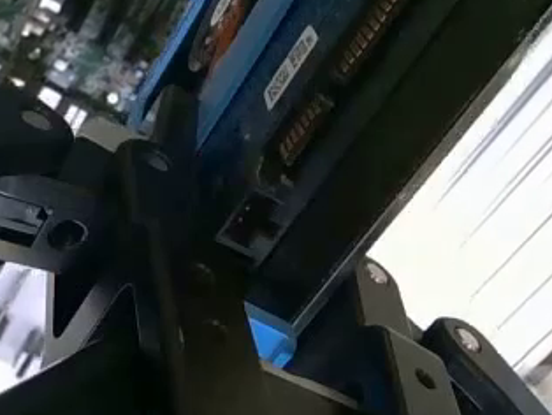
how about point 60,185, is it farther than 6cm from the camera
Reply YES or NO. YES
